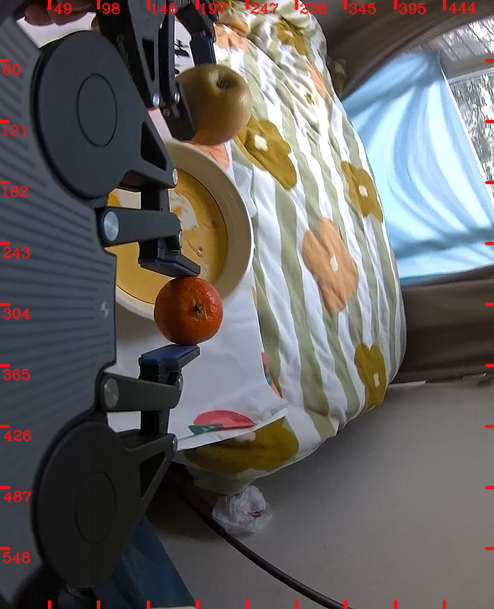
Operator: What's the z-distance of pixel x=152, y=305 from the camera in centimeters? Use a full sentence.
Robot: The picture puts pixel x=152, y=305 at a depth of 25.3 cm.
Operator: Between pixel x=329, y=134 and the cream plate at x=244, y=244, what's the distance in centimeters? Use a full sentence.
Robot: From pixel x=329, y=134 to the cream plate at x=244, y=244 it is 97.5 cm.
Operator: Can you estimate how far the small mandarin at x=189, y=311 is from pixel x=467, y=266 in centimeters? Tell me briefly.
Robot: Straight-line distance, pixel x=467, y=266 to the small mandarin at x=189, y=311: 151.9 cm.
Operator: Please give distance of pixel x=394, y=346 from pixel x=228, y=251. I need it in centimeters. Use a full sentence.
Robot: The vector from pixel x=394, y=346 to pixel x=228, y=251 has a length of 99.6 cm.
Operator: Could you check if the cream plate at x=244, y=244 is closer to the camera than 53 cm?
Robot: yes
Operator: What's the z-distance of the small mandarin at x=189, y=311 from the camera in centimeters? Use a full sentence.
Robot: The small mandarin at x=189, y=311 sits 12.3 cm from the camera.
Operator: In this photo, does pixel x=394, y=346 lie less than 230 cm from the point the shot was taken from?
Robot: yes
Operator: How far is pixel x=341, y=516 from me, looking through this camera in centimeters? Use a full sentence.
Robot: From the lens, pixel x=341, y=516 is about 56.2 cm away.
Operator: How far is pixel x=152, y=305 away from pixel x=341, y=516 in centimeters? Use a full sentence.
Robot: A straight line from pixel x=152, y=305 to pixel x=341, y=516 would be 69.3 cm long.
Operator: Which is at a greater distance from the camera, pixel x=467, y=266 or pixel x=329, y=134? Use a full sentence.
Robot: Of pixel x=467, y=266 and pixel x=329, y=134, the one farther from the camera is pixel x=467, y=266.
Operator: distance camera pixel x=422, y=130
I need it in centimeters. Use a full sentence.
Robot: The estimated depth of pixel x=422, y=130 from the camera is 112.3 cm.
